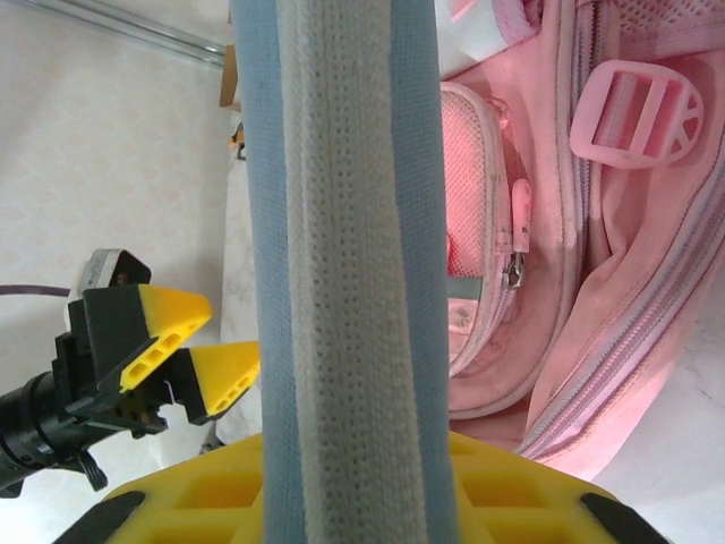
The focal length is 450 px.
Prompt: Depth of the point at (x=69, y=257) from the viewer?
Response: I'd say 70.0 cm.

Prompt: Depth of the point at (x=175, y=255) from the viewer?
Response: I'd say 79.5 cm.

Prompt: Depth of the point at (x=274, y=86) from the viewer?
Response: I'd say 6.1 cm.

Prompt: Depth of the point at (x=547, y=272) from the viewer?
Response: I'd say 18.0 cm.

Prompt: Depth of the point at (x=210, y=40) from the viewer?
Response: I'd say 81.6 cm.

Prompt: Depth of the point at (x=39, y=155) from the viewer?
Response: I'd say 68.4 cm.

